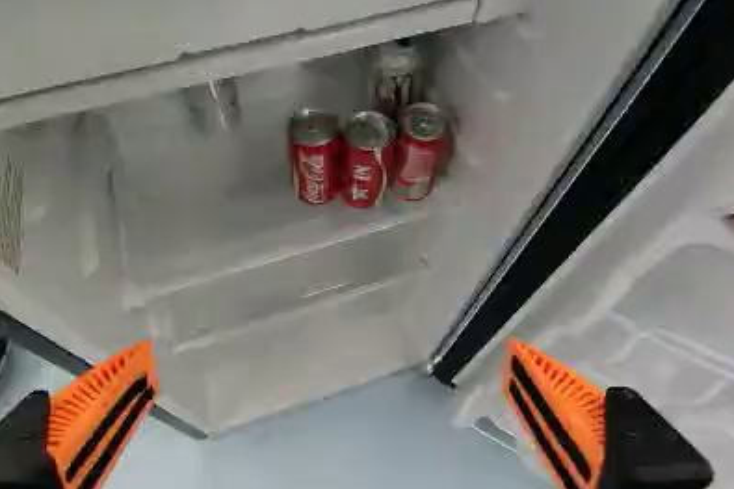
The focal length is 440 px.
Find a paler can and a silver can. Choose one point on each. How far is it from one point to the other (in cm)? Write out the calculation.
Paler can: pixel (368, 170), depth: about 45.2 cm
Silver can: pixel (396, 69), depth: about 44.5 cm
Gap across the image: about 10.3 cm
Depth gap = 45.2 - 44.5 = 0.7 cm
Straight-line distance = sqrt(gap across the image^2 + depth gap^2) = sqrt(10.3^2 + 0.7^2) = 10.3 cm
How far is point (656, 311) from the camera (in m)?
0.310
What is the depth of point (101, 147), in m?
0.532
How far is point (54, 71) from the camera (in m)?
0.248
